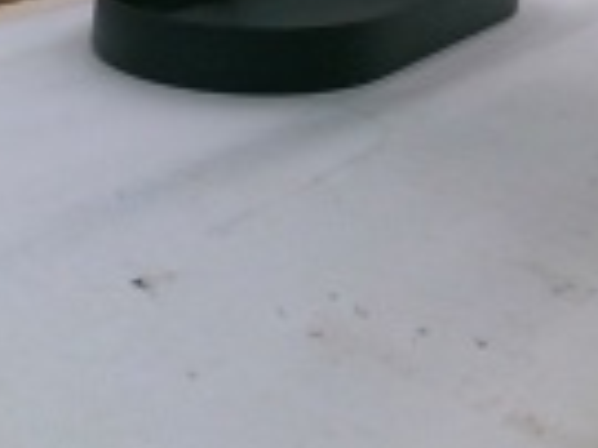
Input: Determine whether the spot at column 245, row 184 is positioned at a distance of less than 82 cm from the camera.
Output: yes
Input: How far is the spot at column 135, row 219 from where the picture was taken?
Output: 30.4 cm
Input: How distant is the spot at column 19, row 33 from the spot at column 166, row 281?
Output: 25.8 cm
Input: Give the depth of the spot at column 19, row 33 relative to the camera.
Output: 47.8 cm
Input: If I'm looking through this camera, how far away is the spot at column 219, row 428?
Output: 21.8 cm
